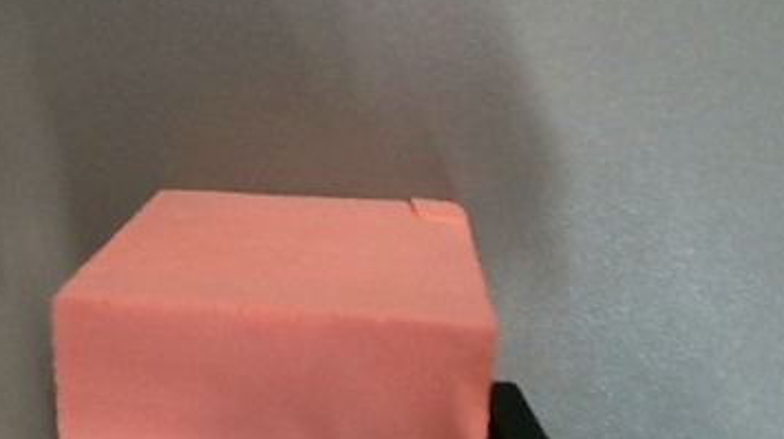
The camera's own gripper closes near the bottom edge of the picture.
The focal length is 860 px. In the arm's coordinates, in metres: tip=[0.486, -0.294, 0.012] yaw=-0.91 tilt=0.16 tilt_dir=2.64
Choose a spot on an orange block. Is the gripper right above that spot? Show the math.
Orange block: at (272, 358)
Spot straight below the gripper: (222, 425)
Error right in the image ≈ 0.016 m
Error up in the image ≈ 0.033 m
Image right, in the arm's axes = (cos(yaw), sin(yaw)) = (cos(-0.91), sin(-0.91)) = (0.614, -0.790)
Image up, in the arm's axes = (-sin(yaw), cos(yaw)) = (0.790, 0.614)
Move = error right × image right + error up × image up = 0.016 × (0.614, -0.790) + 0.033 × (0.790, 0.614) = (0.036, 0.008) m
Goal = tip + move = (0.486, -0.294) + (0.036, 0.008) = (0.522, -0.286) m
Length of the move = √(0.036² + 0.008²) = 0.037 m
Lined up (within 0.02 m)? 0.037 ≥ 0.02, so no
